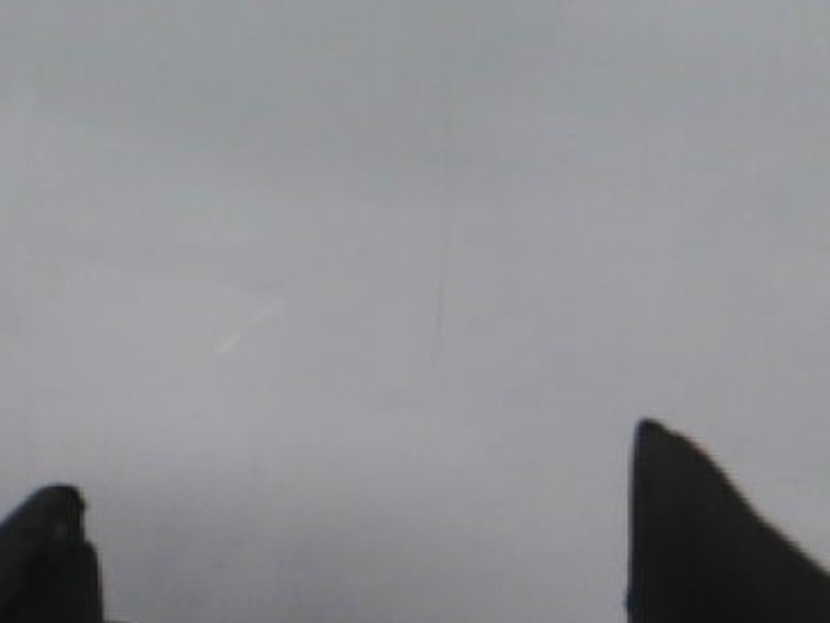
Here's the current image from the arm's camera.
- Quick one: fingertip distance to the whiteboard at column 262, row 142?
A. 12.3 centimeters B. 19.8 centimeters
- B
